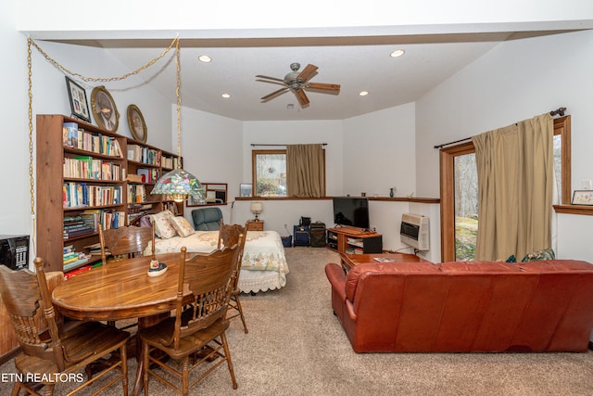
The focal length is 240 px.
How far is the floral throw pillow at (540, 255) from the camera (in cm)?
206.8
